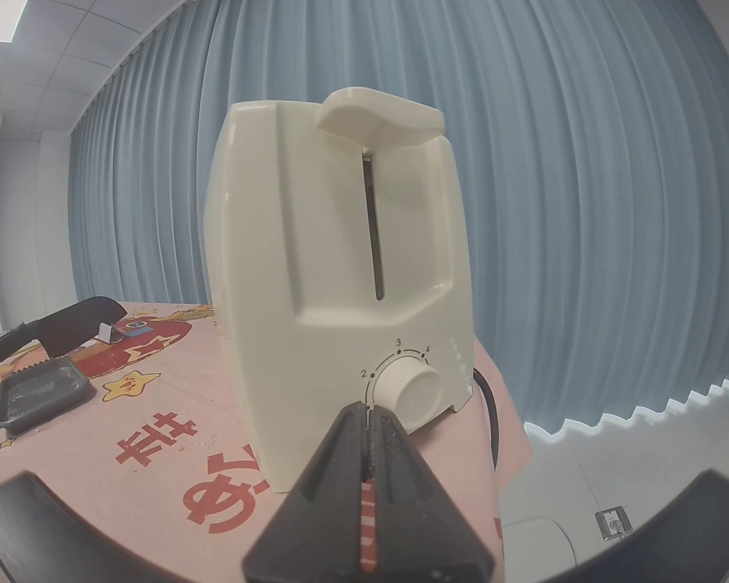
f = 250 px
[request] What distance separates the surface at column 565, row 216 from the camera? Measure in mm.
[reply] 647 mm
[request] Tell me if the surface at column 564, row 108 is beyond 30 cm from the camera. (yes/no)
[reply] yes
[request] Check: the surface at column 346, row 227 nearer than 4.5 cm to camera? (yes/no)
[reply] no
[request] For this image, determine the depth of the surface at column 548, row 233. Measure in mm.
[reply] 689 mm
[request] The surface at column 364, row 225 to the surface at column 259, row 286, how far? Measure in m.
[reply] 0.047 m
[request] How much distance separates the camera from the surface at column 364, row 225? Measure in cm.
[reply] 9.7 cm
